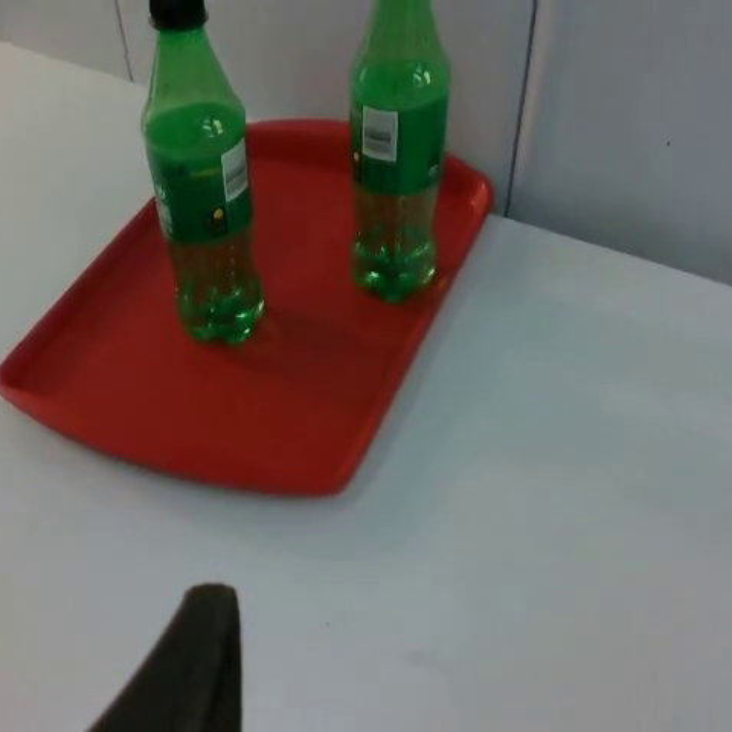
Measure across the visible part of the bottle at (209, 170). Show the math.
Actual size ≈ 5.6 cm
Endpoints: (152, 176), (247, 167)
Size in the image = √((247 - 152)² + (176 - 167)²) = 95 px
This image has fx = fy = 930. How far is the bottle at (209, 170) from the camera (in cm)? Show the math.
Distance = focal length · actual size / size in the image = 930 · 5.6 / 95 = 54.8 cm
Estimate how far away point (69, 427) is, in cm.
58.4
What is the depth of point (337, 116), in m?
0.792
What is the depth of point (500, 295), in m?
0.664
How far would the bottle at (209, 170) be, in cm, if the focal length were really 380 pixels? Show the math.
Distance = focal length · actual size / size in the image = 380 · 5.6 / 95 = 22.4 cm
